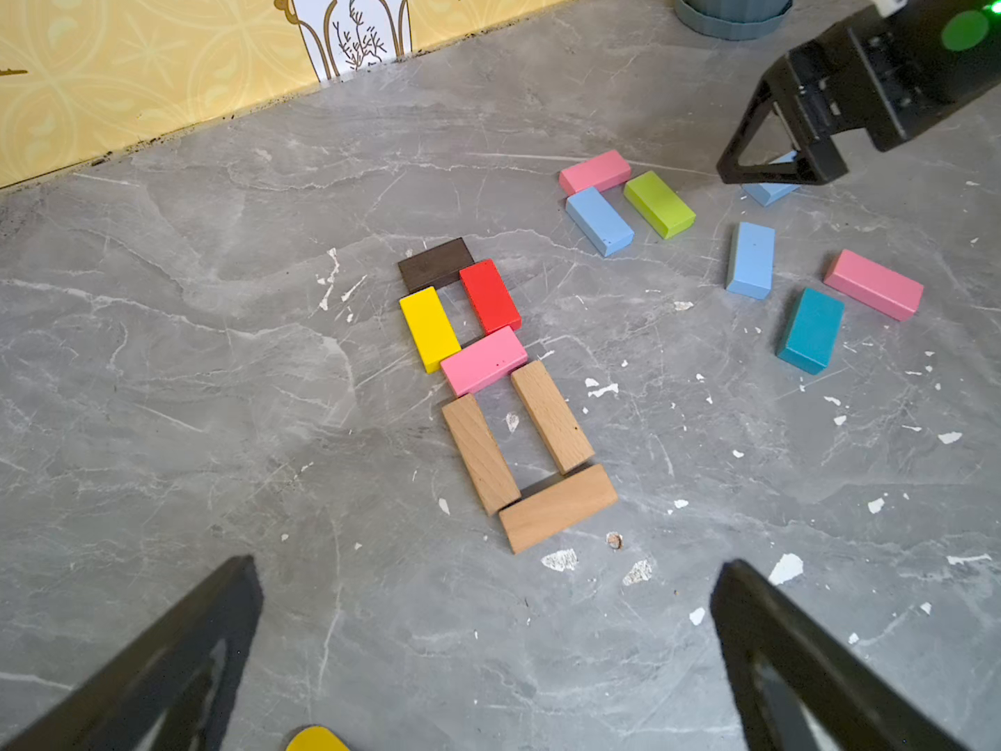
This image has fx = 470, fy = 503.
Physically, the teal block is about 6.1 centimetres in length.
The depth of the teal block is 34.5 centimetres.
